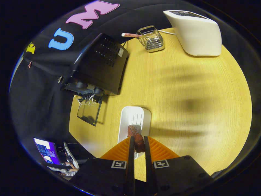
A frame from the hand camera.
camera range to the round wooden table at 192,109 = 17.0 cm
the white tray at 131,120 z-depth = 26.1 cm
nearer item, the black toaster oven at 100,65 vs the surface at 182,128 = the surface at 182,128
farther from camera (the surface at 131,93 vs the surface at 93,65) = the surface at 131,93
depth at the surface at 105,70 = 28.3 cm
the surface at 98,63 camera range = 26.1 cm
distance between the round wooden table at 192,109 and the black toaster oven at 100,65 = 30.4 cm
